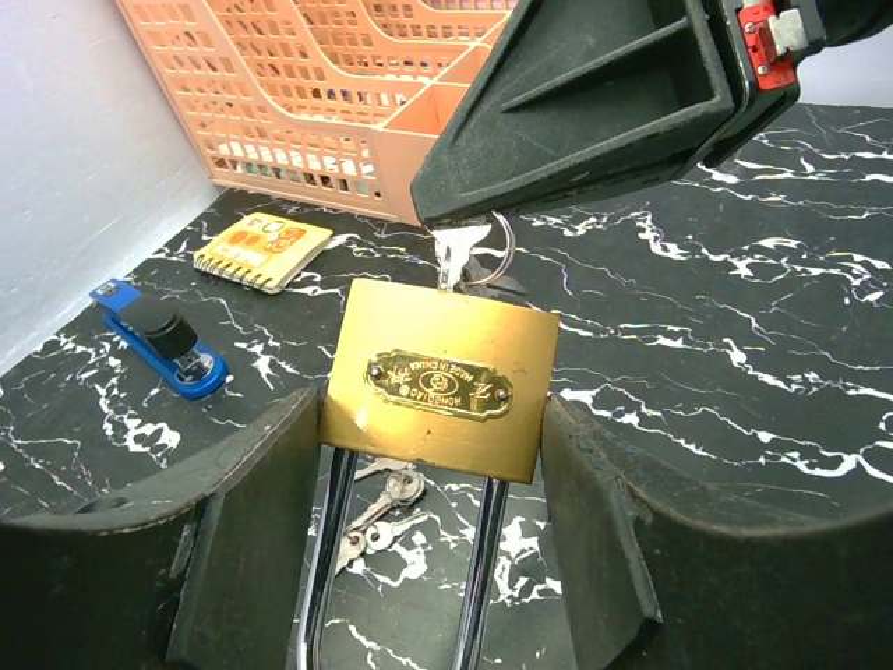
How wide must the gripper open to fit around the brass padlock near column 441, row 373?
2.1 inches
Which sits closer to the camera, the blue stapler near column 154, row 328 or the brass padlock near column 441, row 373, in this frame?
the brass padlock
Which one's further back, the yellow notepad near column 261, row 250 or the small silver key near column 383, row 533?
the yellow notepad
